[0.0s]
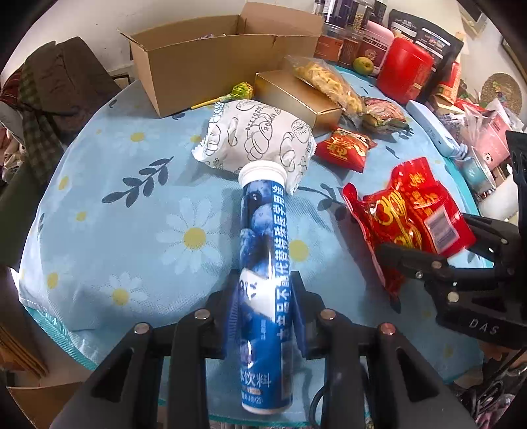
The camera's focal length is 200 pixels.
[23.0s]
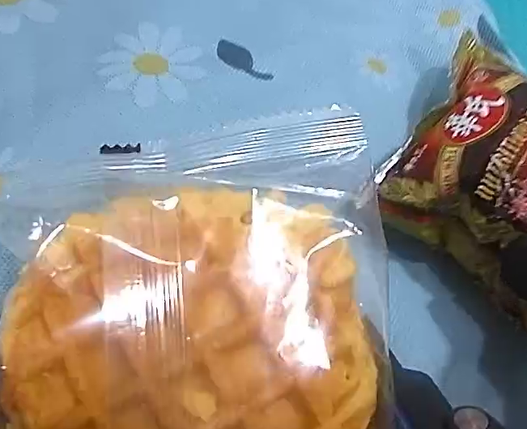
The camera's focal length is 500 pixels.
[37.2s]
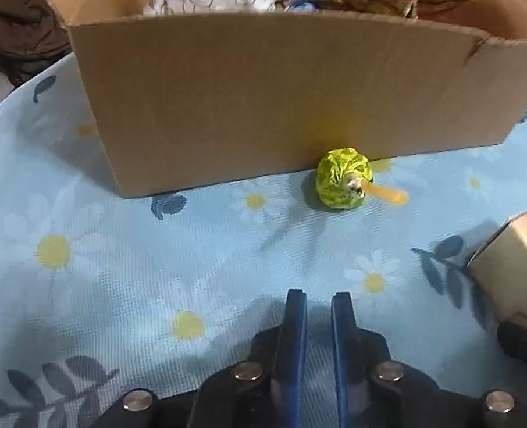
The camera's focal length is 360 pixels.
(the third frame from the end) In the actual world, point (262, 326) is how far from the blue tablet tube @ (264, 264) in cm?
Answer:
roughly 3.2 centimeters
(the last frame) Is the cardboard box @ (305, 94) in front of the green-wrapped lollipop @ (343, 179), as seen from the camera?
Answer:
yes
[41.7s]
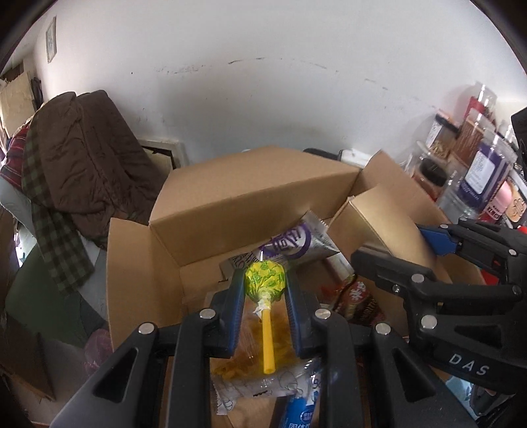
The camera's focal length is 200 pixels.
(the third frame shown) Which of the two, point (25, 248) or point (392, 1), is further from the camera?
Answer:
I'd go with point (392, 1).
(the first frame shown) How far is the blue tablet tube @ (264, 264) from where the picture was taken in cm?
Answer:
About 10.2 centimeters.
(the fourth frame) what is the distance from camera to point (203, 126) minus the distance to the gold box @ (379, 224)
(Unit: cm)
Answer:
Around 44.6 centimeters, I think.
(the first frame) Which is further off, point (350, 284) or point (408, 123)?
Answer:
Point (408, 123), I'd say.
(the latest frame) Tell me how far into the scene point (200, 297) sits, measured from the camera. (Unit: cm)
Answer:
Maybe 20.3 centimeters.
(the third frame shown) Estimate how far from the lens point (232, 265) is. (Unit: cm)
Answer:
Point (232, 265) sits about 14.0 centimeters away.
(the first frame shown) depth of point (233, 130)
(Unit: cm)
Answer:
I'd say 13.2 centimeters.
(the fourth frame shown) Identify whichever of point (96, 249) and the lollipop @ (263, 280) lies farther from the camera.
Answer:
It would be point (96, 249).
